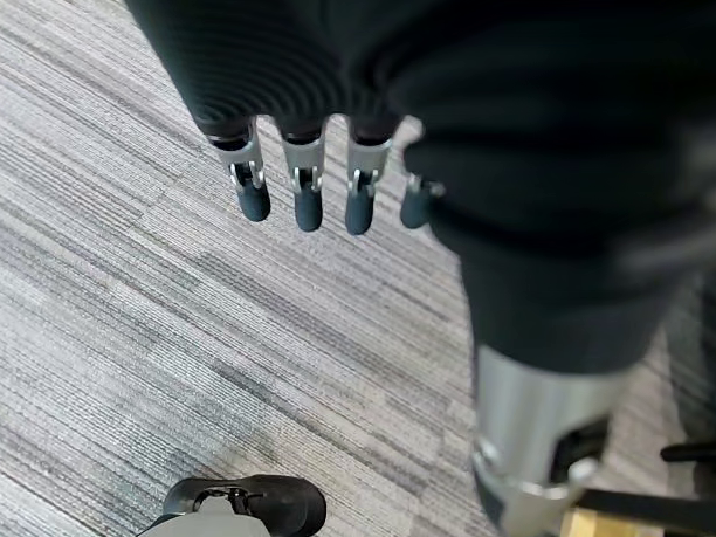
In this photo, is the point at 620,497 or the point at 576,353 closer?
the point at 576,353

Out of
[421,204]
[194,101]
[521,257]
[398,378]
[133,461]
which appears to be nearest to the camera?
[521,257]

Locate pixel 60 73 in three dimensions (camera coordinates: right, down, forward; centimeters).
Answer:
(-45.6, -29.9, 57.3)

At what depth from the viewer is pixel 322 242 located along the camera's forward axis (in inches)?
22.26

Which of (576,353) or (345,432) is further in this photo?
(345,432)

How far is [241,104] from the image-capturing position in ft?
0.245

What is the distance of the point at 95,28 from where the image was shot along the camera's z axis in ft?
2.029

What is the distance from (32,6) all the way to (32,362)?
59.1cm

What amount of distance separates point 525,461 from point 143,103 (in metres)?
0.697

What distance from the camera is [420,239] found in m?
0.610

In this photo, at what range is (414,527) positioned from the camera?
0.450m

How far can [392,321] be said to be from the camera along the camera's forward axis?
543mm

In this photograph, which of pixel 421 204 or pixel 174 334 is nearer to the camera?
pixel 421 204

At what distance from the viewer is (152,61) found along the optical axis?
619 millimetres

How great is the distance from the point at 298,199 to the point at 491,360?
13.3 centimetres

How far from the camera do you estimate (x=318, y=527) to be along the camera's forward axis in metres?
0.421

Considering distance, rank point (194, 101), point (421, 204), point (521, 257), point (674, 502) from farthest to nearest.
point (674, 502)
point (421, 204)
point (194, 101)
point (521, 257)

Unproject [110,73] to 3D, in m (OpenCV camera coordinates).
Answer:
(-0.390, -0.307, 0.593)

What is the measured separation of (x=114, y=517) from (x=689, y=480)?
0.822 m

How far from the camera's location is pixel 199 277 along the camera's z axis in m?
0.505

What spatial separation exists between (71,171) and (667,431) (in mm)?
1001

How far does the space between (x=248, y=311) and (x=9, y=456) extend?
29.8 centimetres

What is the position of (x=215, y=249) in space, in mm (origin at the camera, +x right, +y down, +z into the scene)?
(-203, -26, 524)
